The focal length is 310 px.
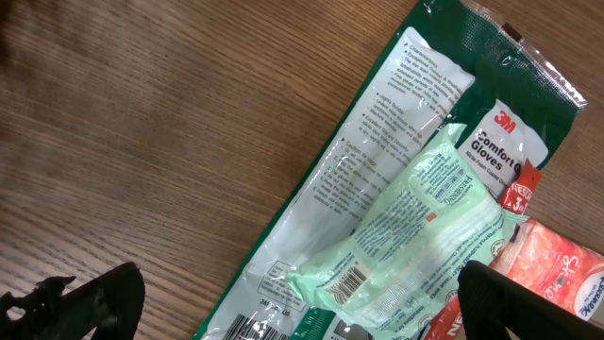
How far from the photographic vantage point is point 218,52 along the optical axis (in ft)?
0.590

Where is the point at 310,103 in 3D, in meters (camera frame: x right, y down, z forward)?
(0.005, -0.042, 0.190)

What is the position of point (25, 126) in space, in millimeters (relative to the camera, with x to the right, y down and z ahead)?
(-156, -25, 170)

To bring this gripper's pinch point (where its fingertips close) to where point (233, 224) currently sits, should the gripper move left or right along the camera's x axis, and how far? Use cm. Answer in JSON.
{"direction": "left", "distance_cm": 4.2}

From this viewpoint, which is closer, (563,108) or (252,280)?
(252,280)

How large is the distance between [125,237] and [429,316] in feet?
0.586

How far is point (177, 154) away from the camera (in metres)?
0.182

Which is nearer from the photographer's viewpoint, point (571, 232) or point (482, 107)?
point (482, 107)

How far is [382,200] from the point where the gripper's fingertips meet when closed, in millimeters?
81

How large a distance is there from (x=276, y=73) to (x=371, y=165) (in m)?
0.079

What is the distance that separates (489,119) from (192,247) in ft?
0.655

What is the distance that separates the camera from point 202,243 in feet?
0.619

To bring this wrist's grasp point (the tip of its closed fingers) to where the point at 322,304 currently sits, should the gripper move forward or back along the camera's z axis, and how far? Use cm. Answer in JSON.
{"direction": "forward", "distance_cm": 7.1}

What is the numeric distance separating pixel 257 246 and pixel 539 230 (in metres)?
0.175

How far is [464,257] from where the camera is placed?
6.47 inches

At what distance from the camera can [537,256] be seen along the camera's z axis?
190mm

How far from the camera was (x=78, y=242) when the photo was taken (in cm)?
17.9

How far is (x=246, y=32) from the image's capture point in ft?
0.593

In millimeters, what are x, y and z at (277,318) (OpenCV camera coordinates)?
(-15, 88, 182)

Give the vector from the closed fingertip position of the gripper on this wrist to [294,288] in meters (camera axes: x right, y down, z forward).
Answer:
(-0.004, 0.031, 0.072)

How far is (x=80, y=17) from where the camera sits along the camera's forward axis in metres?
0.169

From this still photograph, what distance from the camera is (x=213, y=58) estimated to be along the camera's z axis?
18.0 cm

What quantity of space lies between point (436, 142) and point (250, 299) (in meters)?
0.136

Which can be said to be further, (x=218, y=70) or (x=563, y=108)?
(x=563, y=108)
